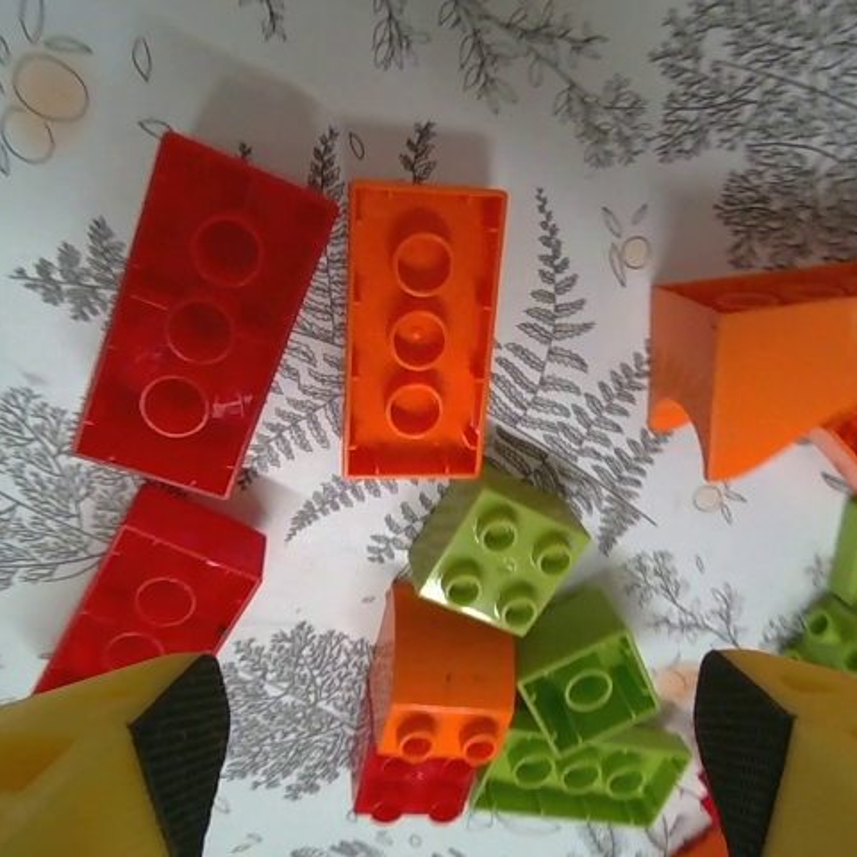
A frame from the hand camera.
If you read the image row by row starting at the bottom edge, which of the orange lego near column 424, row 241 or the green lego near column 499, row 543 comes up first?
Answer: the green lego
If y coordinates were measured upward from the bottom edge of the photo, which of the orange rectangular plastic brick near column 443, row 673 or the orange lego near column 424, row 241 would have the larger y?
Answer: the orange lego
